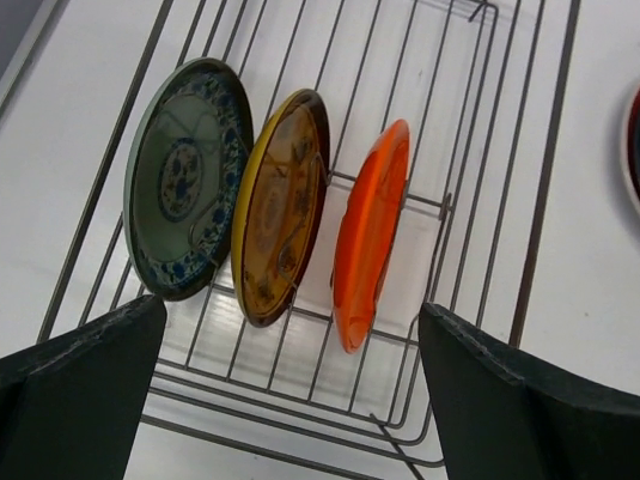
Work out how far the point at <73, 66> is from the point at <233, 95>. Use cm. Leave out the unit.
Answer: 15.9
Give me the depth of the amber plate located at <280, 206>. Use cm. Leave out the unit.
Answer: 31.1
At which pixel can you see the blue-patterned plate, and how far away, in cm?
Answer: <188, 182>, 30.1 cm
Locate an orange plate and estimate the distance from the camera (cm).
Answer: <370, 236>, 25.8 cm
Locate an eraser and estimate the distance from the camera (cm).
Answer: not in view
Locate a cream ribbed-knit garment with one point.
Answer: not in this picture
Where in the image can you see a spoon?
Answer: spoon not visible
